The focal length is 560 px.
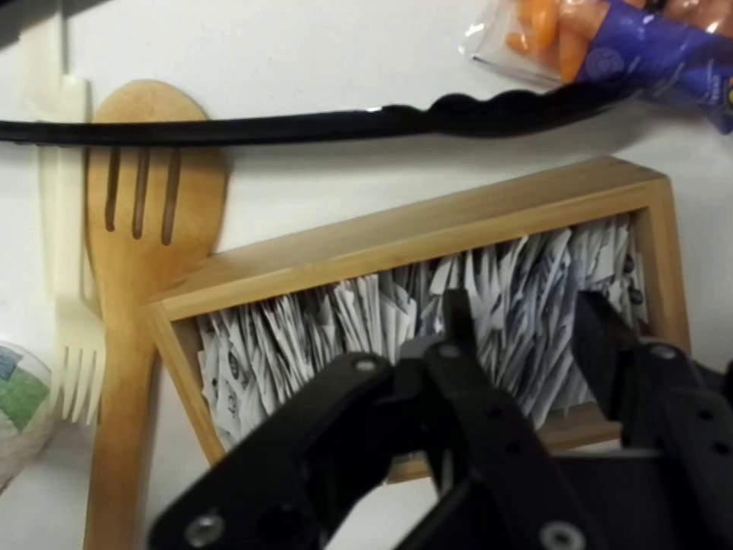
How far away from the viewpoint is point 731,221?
22.2 centimetres

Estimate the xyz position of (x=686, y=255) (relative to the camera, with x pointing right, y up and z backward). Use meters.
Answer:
(0.137, 0.008, -0.228)

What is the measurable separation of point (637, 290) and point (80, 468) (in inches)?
10.78

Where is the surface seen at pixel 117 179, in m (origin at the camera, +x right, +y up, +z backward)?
(-0.101, 0.039, -0.241)

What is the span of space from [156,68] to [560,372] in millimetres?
191

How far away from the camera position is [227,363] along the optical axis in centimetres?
19.9

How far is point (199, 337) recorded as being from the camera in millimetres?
208

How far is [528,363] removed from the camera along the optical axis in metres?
0.187

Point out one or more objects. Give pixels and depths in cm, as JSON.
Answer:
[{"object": "box", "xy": [414, 250], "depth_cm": 17.9}, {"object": "pale fork", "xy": [72, 230], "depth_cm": 24.5}, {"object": "black curved strip", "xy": [292, 132], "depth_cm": 20.2}, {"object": "purple label", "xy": [677, 64], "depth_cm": 17.7}, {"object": "wooden utensil", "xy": [130, 290], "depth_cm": 25.2}]

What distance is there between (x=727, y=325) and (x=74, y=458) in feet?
1.038

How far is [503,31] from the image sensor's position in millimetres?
207

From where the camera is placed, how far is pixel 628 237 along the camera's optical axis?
184mm

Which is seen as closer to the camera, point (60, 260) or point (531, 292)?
point (531, 292)

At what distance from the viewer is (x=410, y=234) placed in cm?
18.3

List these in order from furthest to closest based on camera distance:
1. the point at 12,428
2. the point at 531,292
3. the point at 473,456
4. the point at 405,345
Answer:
1. the point at 12,428
2. the point at 531,292
3. the point at 405,345
4. the point at 473,456

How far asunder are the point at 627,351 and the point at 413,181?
0.122m

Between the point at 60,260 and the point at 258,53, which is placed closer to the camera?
the point at 258,53

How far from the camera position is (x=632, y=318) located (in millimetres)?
194
